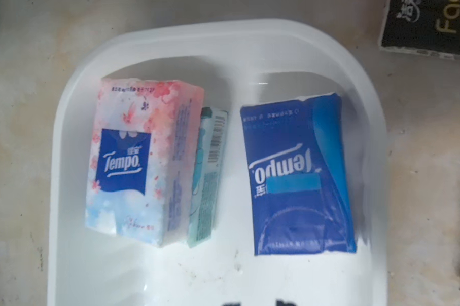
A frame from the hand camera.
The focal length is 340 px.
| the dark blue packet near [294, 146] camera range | 6.6 inches. |
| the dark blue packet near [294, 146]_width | 1.8 inches. |
